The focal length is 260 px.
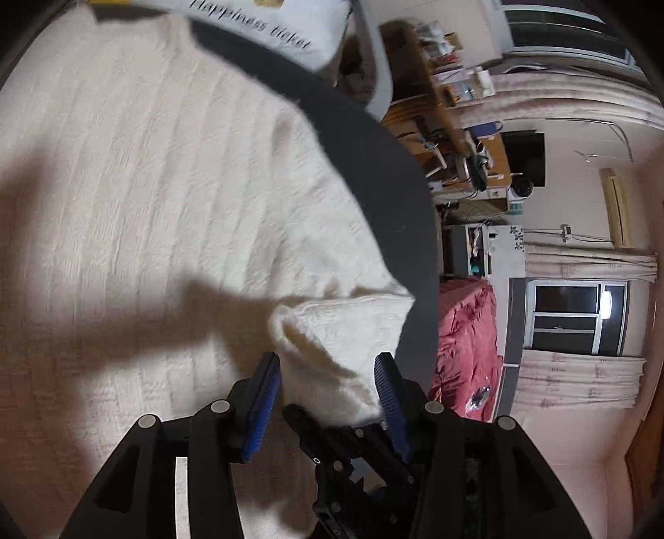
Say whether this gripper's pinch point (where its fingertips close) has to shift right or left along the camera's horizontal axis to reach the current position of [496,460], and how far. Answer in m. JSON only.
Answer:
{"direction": "right", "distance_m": 0.049}

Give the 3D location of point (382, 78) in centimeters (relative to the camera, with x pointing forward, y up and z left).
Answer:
(38.2, 43.3, -11.4)

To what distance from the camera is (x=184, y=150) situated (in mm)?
128

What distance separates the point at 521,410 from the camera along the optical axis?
6.650ft

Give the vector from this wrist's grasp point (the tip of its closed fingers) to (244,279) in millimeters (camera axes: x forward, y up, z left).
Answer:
(37, 41, 55)

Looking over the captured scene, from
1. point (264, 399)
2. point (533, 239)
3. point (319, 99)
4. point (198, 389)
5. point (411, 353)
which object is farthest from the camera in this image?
point (533, 239)

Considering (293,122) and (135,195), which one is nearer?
(135,195)

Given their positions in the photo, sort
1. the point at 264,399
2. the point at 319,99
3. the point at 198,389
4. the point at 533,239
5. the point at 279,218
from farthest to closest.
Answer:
the point at 533,239 → the point at 319,99 → the point at 279,218 → the point at 198,389 → the point at 264,399

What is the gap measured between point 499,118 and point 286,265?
1564 millimetres

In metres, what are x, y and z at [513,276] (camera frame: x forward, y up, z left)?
(2.119, 0.130, -1.929)

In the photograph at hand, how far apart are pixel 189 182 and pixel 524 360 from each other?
10.073ft

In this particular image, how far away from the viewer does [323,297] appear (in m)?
0.22

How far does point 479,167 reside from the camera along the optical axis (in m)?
1.25

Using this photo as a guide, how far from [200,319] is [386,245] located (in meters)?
0.27

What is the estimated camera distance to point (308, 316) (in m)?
0.19

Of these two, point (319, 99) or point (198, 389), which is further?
point (319, 99)

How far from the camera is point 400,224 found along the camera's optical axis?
1.257 feet

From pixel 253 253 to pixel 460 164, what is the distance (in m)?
1.50

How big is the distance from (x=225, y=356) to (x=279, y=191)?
0.13 meters

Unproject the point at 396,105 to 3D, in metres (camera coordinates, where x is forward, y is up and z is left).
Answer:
(0.766, 0.705, -0.271)

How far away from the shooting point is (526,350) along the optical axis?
205.9 centimetres

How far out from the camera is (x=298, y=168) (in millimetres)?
198

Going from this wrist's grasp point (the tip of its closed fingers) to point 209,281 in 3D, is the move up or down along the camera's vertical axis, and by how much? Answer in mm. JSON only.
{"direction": "up", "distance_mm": 39}

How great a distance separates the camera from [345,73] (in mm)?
442

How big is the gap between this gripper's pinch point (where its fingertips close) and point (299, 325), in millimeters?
59

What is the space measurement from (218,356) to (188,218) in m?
0.09

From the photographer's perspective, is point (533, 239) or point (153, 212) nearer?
point (153, 212)
